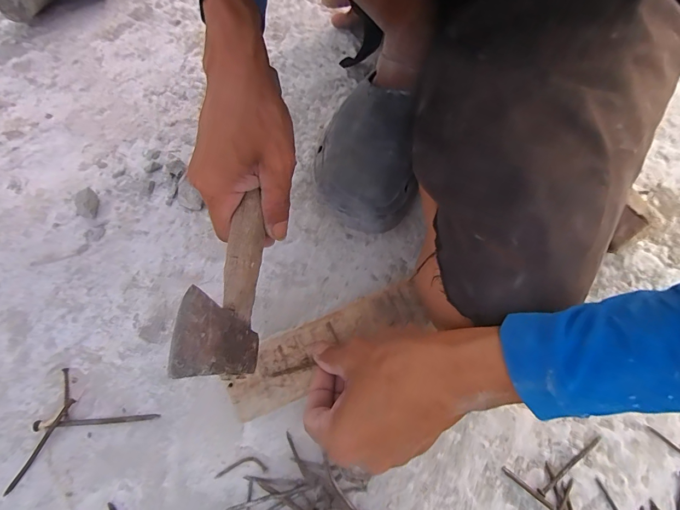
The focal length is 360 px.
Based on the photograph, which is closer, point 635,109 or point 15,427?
point 635,109

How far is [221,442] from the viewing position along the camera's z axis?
30.7cm

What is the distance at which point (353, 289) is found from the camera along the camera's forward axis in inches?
14.42

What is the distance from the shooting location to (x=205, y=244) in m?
0.38

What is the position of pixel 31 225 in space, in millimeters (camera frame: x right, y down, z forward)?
(-324, -31, 383)

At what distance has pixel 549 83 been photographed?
0.825 ft

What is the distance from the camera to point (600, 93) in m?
0.24

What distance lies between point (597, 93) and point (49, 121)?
0.57 metres

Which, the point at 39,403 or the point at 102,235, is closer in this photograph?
the point at 39,403

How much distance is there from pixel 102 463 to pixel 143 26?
55.8 cm

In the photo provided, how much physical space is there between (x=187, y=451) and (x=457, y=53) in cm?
40.8

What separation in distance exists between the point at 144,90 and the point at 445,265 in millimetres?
457

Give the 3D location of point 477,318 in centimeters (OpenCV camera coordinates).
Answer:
(8.2, 3.8, 21.8)

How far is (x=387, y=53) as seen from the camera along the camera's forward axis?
1.264 feet

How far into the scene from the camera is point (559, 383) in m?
0.17

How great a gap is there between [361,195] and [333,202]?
0.094 feet

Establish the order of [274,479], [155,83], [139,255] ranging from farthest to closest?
[155,83] > [139,255] > [274,479]

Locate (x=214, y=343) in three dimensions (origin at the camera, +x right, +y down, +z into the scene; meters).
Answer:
(-0.075, 0.053, 0.217)

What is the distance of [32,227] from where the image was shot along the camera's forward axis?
382mm

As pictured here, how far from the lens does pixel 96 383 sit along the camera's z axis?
1.058ft

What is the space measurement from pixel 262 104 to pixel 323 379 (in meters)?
0.21

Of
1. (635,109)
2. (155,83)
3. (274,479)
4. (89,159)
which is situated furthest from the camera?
(155,83)
